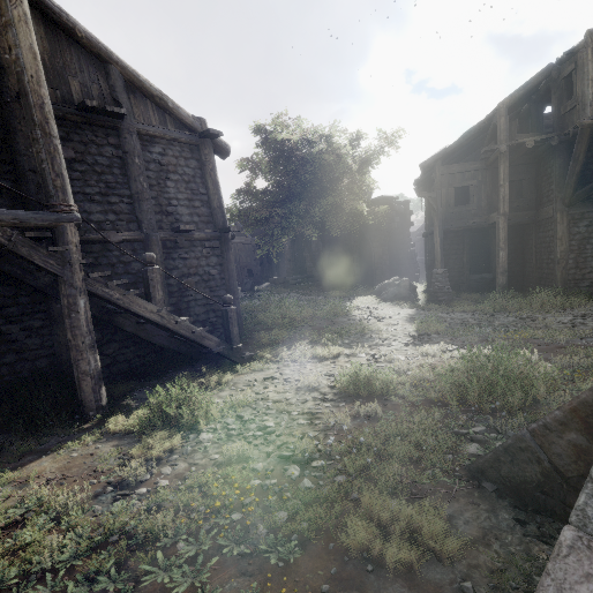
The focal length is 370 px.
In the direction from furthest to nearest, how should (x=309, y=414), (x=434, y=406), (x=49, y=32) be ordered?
(x=49, y=32) > (x=309, y=414) > (x=434, y=406)

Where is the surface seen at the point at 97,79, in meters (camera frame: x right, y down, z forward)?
(-4.93, -5.41, 9.83)

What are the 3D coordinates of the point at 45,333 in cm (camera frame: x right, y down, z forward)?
(-556, 86, 861)

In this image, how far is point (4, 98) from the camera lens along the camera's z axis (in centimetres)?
832

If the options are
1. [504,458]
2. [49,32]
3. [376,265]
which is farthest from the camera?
[376,265]

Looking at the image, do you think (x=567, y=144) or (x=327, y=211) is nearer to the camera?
(x=567, y=144)

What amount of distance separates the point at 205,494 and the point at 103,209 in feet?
26.2

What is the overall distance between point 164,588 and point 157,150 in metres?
10.6

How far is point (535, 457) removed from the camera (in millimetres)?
3225

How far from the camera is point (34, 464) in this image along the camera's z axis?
18.2 ft

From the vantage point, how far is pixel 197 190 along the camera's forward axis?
38.4ft

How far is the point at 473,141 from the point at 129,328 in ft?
62.5

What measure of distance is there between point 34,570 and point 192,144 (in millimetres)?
10921

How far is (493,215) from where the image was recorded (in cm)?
1659

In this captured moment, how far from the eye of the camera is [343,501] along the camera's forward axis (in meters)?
3.79

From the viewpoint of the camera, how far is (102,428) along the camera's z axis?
6559mm

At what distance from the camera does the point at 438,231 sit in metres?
16.8

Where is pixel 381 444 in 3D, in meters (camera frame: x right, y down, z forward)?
(1.09, 1.90, 4.58)

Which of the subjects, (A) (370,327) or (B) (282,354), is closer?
(B) (282,354)

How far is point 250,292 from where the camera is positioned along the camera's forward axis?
25.5 metres

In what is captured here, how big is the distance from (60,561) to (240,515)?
1.64 m

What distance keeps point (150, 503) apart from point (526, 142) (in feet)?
57.9
